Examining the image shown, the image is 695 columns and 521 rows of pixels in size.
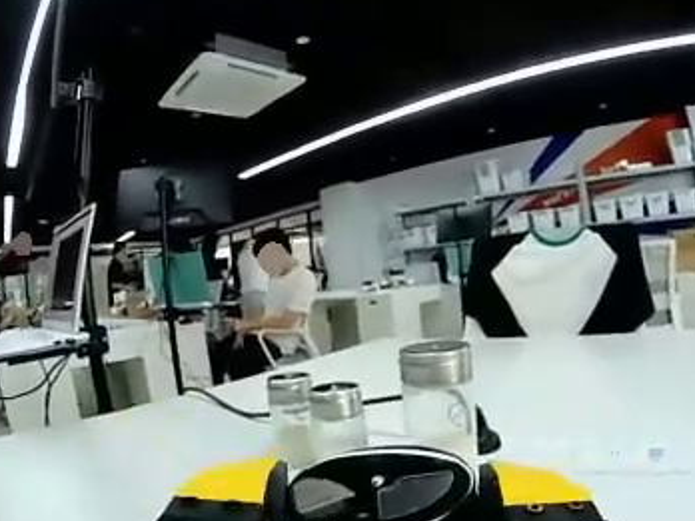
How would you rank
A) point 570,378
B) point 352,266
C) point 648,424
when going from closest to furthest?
point 648,424, point 570,378, point 352,266

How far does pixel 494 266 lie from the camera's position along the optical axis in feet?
3.447

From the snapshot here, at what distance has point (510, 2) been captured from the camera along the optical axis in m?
2.643

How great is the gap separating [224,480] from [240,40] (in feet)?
10.649

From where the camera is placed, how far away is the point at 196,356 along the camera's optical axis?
2.182 meters

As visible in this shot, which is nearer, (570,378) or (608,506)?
(608,506)

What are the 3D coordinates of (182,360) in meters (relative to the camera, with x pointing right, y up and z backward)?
(-0.898, -0.529, -2.118)

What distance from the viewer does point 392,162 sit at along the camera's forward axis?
568.6 centimetres

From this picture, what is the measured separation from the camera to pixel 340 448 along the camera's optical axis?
0.330 metres

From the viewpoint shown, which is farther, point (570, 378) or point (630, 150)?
point (630, 150)

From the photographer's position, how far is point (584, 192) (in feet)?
14.094

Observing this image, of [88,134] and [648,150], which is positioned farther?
[648,150]

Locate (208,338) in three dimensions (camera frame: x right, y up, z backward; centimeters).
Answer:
(-87.1, -47.7, -250.6)

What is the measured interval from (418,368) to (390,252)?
546.4cm

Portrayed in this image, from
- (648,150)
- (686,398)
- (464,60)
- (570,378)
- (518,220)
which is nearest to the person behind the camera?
(686,398)

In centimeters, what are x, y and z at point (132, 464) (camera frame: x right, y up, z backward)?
(-24.8, -22.6, -39.3)

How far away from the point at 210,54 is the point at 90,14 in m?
0.963

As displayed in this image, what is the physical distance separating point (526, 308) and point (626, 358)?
38.8cm

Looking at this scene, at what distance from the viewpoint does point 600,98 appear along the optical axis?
4299mm

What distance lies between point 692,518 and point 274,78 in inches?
134.65

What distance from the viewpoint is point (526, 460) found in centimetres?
32.7

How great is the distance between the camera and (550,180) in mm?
4818

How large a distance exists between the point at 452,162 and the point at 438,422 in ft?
18.167
